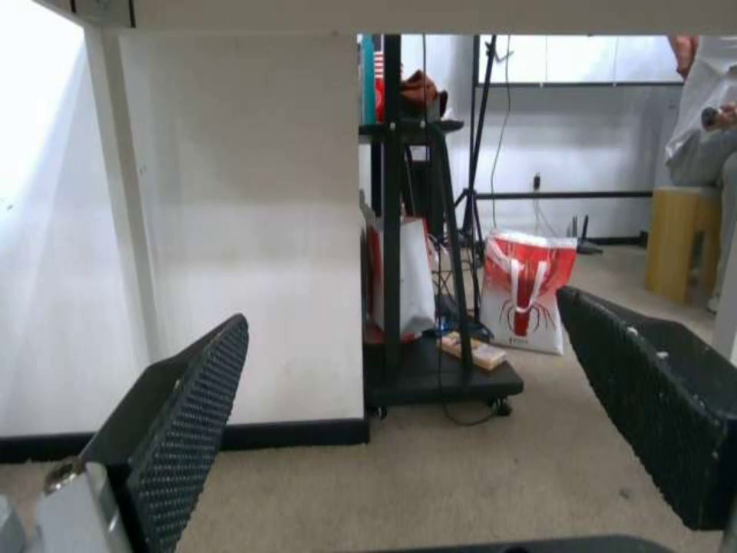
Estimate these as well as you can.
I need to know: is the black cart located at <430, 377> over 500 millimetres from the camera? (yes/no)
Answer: Yes
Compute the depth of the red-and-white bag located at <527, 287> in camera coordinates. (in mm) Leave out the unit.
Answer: 1284
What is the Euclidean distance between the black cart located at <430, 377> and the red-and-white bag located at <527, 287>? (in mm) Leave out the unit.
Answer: 499
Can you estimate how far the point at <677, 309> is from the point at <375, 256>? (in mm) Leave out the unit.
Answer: 1536
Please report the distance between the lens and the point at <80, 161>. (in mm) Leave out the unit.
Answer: 730
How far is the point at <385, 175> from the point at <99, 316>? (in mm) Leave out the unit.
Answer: 679
